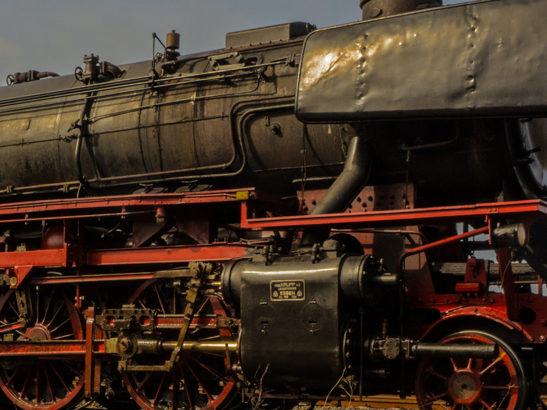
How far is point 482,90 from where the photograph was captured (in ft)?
22.8

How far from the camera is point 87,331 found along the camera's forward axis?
8.26 metres

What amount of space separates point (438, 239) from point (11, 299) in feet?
13.7

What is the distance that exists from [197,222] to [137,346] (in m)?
1.19

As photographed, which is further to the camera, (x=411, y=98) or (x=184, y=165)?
(x=184, y=165)

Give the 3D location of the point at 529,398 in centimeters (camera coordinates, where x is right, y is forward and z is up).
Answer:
(172, 698, -133)

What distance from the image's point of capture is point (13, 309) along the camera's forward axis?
9306 millimetres

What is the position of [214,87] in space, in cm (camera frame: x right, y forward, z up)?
(-54, 855, 105)

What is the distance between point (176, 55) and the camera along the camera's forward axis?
903cm

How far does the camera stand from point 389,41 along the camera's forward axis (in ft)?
23.8

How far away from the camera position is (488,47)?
696 centimetres

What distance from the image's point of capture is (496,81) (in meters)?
6.92

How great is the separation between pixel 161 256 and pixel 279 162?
130 cm

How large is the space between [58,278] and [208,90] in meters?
2.24

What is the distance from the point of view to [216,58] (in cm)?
868

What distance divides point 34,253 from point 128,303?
104 cm

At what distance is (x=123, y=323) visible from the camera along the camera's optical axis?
812 cm

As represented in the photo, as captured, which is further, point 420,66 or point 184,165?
point 184,165

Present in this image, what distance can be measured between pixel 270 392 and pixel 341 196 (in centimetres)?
161

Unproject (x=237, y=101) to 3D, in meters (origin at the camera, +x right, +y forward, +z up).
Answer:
(-0.33, 8.35, 0.90)
